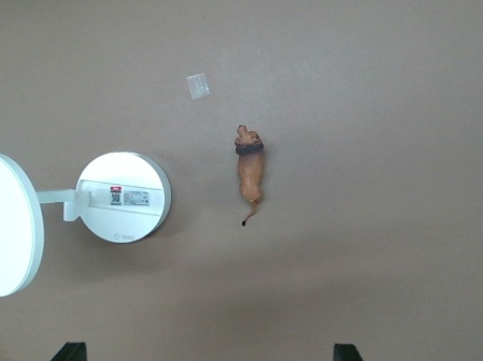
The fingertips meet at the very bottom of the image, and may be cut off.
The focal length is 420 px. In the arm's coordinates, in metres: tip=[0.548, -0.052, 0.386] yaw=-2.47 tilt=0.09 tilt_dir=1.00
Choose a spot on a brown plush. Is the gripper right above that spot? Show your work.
Brown plush: pixel (247, 143)
Where the gripper would land: (254, 207)
Gap right in the image ≈ -0.003 m
Gap up in the image ≈ 0.084 m
Image right, in the arm's axes = (cos(yaw), sin(yaw)) = (cos(-2.47), sin(-2.47)) = (-0.783, -0.622)
Image up, in the arm's axes = (-sin(yaw), cos(yaw)) = (0.622, -0.783)
Move = gap right * image right + gap up * image up = -0.003 * (-0.783, -0.622) + 0.084 * (0.622, -0.783) = (0.055, -0.064) m
New position = tip + move = (0.548, -0.052) + (0.055, -0.064) = (0.603, -0.116) m
Distance to move = sqrt(0.055^2 + (-0.064)^2) = 0.084 m
Lined up (within 0.02 m)? 0.084 >= 0.02, so no
